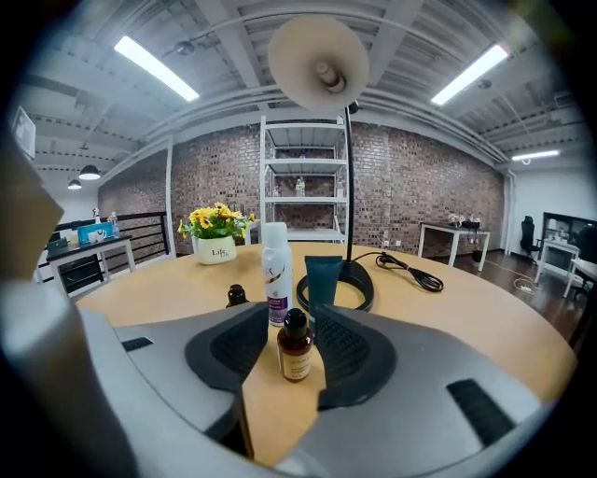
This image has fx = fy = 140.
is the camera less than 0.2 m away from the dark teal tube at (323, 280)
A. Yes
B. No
A

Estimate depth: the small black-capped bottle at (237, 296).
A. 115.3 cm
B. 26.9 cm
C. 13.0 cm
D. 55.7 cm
C

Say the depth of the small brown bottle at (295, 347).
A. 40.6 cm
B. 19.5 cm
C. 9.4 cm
C

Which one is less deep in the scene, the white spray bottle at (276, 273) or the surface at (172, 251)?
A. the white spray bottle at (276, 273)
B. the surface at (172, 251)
A

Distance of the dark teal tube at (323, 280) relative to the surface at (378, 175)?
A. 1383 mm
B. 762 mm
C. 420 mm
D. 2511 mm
D

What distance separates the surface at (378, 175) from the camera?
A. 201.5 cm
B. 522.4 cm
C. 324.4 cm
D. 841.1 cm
A

